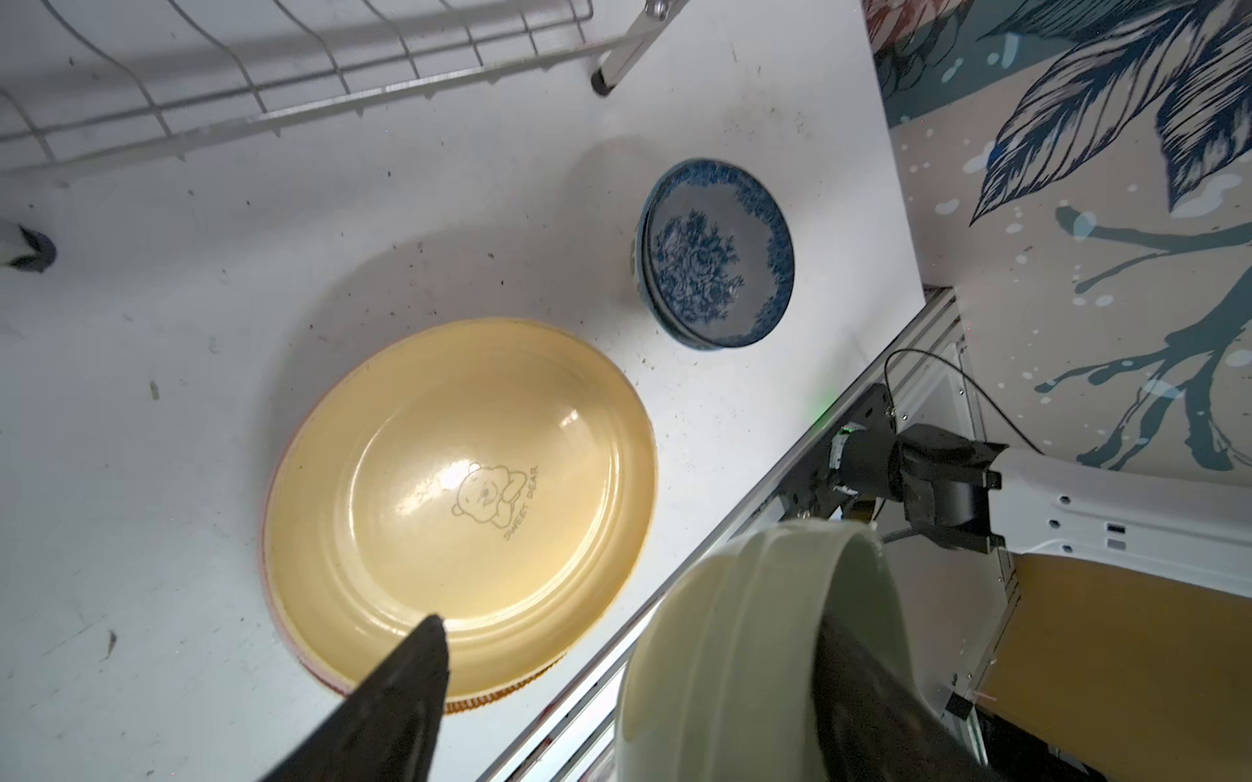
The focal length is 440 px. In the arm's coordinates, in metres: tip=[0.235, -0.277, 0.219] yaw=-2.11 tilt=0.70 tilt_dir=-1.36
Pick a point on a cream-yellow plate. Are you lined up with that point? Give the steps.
Cream-yellow plate: at (463, 492)
Going straight down, the gripper lands at: (452, 476)
Error right in the picture ≈ 0.006 m
Error up in the picture ≈ -0.010 m
Picture right, in the arm's axes = (cos(yaw), sin(yaw)) = (cos(-2.11), sin(-2.11)) = (-0.513, -0.858)
Picture up, in the arm's axes = (-sin(yaw), cos(yaw)) = (0.858, -0.513)
Move = error right × picture right + error up × picture up = 0.006 × (-0.513, -0.858) + (-0.010) × (0.858, -0.513) = (-0.012, 0.000) m
Target = tip + move = (0.235, -0.277) + (-0.012, 0.000) = (0.223, -0.277) m
Length of the move = √((-0.012)² + 0.000²) = 0.012 m
Lined up (within 0.02 m)? 0.012 < 0.02, so yes
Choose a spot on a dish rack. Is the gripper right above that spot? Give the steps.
Dish rack: at (128, 79)
Going straight down, the gripper lands at: (452, 476)
Error right in the picture ≈ -0.131 m
Error up in the picture ≈ 0.176 m
Picture right, in the arm's axes = (cos(yaw), sin(yaw)) = (cos(-2.11), sin(-2.11)) = (-0.513, -0.858)
Picture up, in the arm's axes = (-sin(yaw), cos(yaw)) = (0.858, -0.513)
Move = error right × picture right + error up × picture up = -0.131 × (-0.513, -0.858) + 0.176 × (0.858, -0.513) = (0.218, 0.022) m
Target = tip + move = (0.235, -0.277) + (0.218, 0.022) = (0.453, -0.255) m
Length of the move = √(0.218² + 0.022²) = 0.219 m
Lined up (within 0.02 m)? 0.219 ≥ 0.02, so no
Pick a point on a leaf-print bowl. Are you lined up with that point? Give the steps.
Leaf-print bowl: at (715, 259)
Going straight down, the gripper lands at: (452, 476)
Error right in the picture ≈ 0.195 m
Error up in the picture ≈ 0.135 m
Picture right, in the arm's axes = (cos(yaw), sin(yaw)) = (cos(-2.11), sin(-2.11)) = (-0.513, -0.858)
Picture up, in the arm's axes = (-sin(yaw), cos(yaw)) = (0.858, -0.513)
Move = error right × picture right + error up × picture up = 0.195 × (-0.513, -0.858) + 0.135 × (0.858, -0.513) = (0.016, -0.237) m
Target = tip + move = (0.235, -0.277) + (0.016, -0.237) = (0.251, -0.514) m
Length of the move = √(0.016² + (-0.237)²) = 0.238 m
Lined up (within 0.02 m)? 0.238 ≥ 0.02, so no
